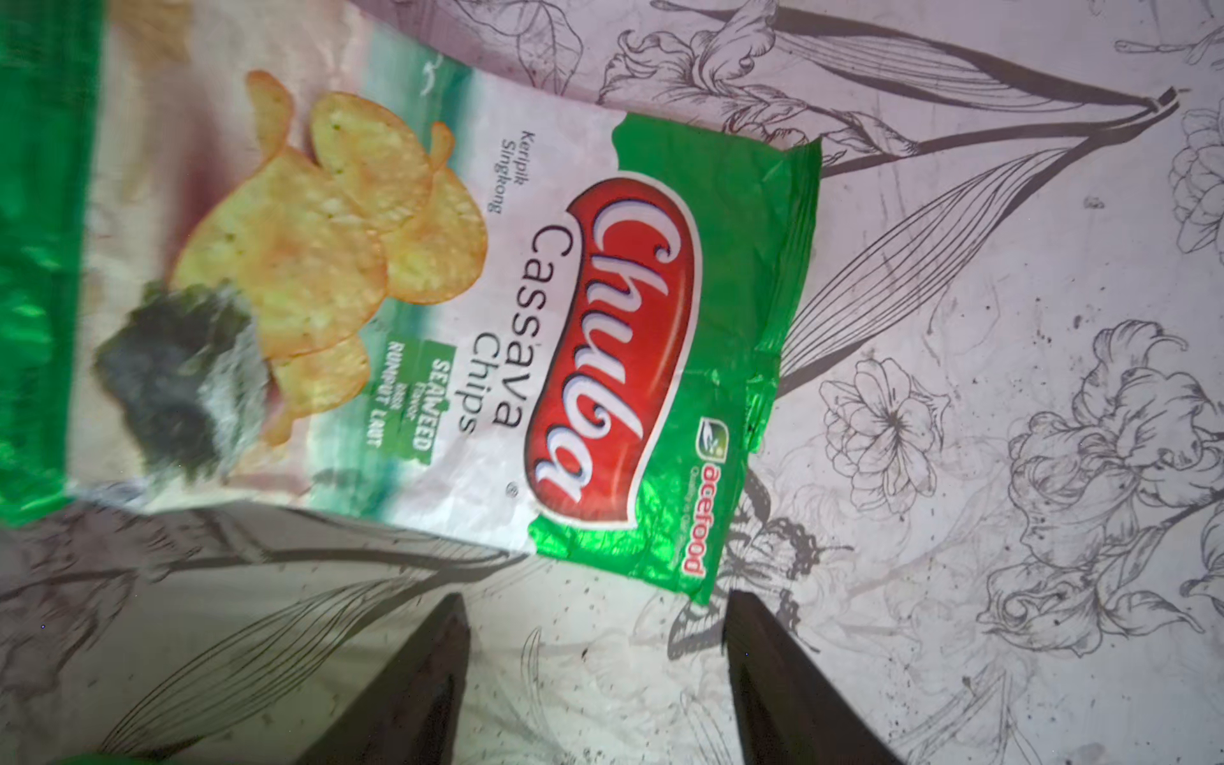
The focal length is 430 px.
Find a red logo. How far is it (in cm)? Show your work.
Location: (622, 352)
Endpoints: (584, 527), (647, 179)
Size in pixels = sqrt((647 - 584)^2 + (527 - 179)^2) = 354 px
Physical size ≈ 13.9 cm
Depth = focal length * physical size / size in pixels = 430 * 13.9 / 354 = 16.9 cm
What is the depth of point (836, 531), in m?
0.192
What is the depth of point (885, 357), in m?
0.191
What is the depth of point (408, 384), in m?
0.188
